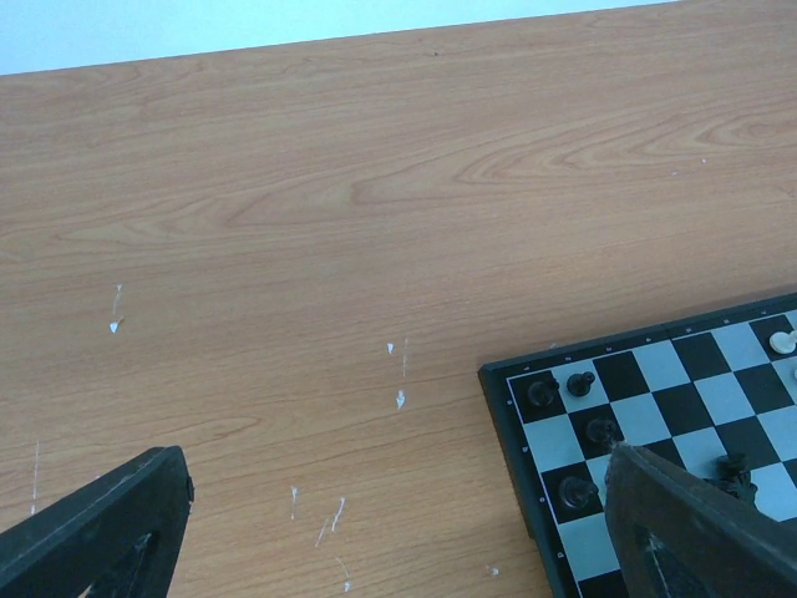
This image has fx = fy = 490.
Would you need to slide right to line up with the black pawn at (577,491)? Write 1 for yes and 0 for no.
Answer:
1
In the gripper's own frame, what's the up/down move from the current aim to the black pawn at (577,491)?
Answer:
16.4cm down relative to the gripper axis.
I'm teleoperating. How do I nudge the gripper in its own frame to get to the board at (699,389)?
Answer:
Move the gripper 21.1cm right, 12.6cm down and 20.9cm forward.
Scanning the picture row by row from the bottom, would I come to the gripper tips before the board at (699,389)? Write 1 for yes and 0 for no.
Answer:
1.
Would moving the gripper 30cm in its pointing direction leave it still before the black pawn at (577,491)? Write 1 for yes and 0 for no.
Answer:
0
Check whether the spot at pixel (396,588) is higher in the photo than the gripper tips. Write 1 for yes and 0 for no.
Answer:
0.
